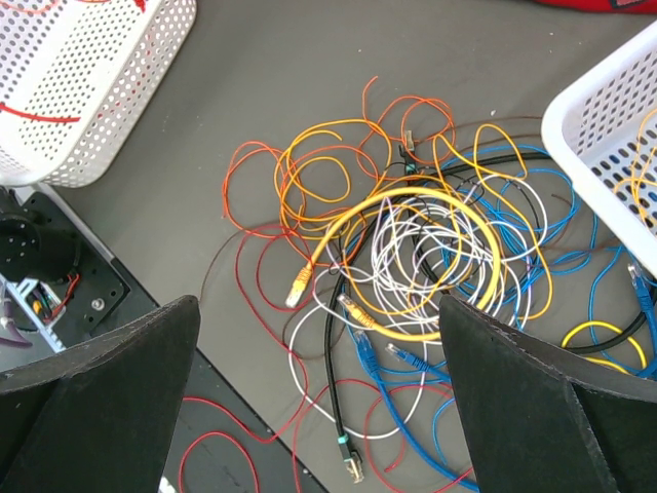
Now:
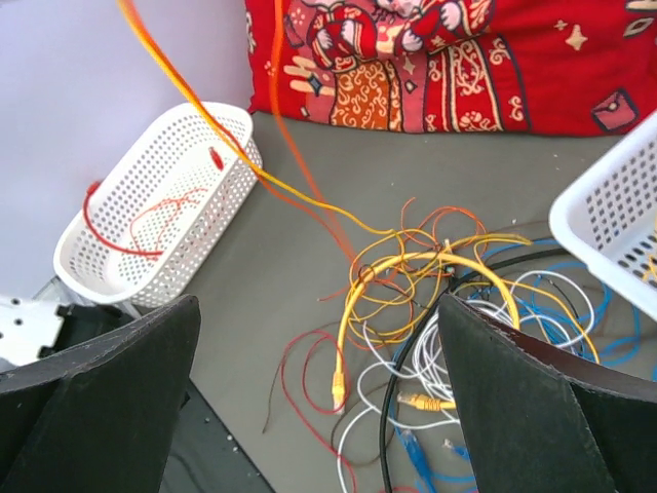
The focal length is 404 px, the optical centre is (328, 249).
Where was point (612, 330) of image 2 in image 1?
[568, 241]
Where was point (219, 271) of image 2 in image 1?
[149, 146]
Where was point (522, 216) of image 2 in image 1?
[501, 107]
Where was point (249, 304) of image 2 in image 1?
[189, 189]
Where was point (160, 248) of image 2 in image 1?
[72, 111]
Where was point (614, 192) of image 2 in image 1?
[615, 93]
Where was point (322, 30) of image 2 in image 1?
out of view
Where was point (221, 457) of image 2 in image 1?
hidden
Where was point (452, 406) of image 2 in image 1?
[405, 308]
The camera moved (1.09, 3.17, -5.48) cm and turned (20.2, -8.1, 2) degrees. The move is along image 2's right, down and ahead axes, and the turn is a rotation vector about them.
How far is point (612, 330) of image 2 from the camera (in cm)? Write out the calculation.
In image 1: (568, 241)
Lens distortion: small
Without the rotation = (568, 241) rotated by (-20.2, 8.1, -2) degrees = (673, 385)
Disparity in x = 673 − 612 = 61 px
Pixels from centre = 673 − 328 = 345 px
Depth = (focal length × move right − pixels from centre × move ahead) / disparity = (404 × 1.09 − 345 × (-5.48)) / 61 = (440.36 − (-1890.6)) / 61 = 2330.96 / 61 = 38.2 cm
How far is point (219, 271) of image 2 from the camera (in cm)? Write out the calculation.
In image 1: (149, 146)
Lens distortion: small
Without the rotation = (149, 146) rotated by (-20.2, 8.1, -2) degrees = (217, 297)
Disparity in y = 297 − 271 = 26 px
Pixels from centre = 297 − 249 = 48 px
Depth = (focal length × move down − pixels from centre × move ahead) / disparity = (404 × 3.17 − 48 × (-5.48)) / 26 = (1280.68 − (-263.04)) / 26 = 1543.72 / 26 = 59.4 cm
